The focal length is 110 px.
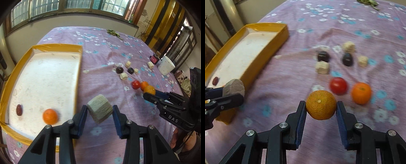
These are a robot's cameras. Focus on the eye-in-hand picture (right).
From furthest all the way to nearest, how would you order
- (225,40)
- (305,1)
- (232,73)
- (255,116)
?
(225,40), (305,1), (232,73), (255,116)

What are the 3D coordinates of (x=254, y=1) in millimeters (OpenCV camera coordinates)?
(-850, -1211, 1291)

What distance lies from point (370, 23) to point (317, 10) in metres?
0.23

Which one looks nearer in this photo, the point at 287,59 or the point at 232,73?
the point at 287,59

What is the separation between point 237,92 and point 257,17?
193.0cm

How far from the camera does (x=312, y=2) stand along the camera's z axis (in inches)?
17.82

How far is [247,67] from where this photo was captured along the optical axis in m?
0.23

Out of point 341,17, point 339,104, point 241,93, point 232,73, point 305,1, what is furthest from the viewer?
point 305,1

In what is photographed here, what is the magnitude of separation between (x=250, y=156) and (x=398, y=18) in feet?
1.80

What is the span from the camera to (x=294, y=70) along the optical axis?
0.789 feet

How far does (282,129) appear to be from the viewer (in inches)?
2.92

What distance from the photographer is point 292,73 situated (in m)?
0.24

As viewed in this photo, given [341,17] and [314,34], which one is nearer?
[314,34]

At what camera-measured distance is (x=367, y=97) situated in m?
0.15

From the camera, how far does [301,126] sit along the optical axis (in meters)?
0.09

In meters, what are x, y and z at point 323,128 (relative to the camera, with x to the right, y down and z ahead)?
(0.026, 0.071, 0.162)

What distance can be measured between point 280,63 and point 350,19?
0.27 m

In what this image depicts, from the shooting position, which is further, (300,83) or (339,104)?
(300,83)

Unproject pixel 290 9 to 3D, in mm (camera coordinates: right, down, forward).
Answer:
(-85, -342, 460)

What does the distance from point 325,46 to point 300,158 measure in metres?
0.23

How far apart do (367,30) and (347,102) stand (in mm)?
227

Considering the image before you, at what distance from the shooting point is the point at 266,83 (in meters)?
0.24

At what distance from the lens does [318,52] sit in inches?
9.69
